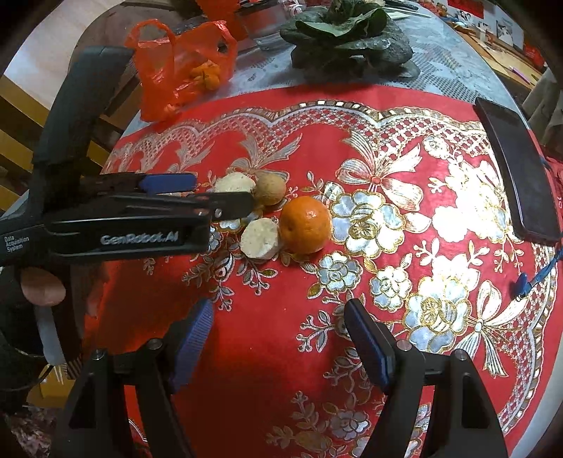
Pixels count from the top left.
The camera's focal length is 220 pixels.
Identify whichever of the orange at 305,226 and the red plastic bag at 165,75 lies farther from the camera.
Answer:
The red plastic bag.
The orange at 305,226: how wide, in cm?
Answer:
3.2 cm.
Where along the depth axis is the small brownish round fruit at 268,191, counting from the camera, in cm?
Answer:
15.3 cm.
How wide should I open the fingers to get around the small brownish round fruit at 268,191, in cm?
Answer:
2.2 cm.
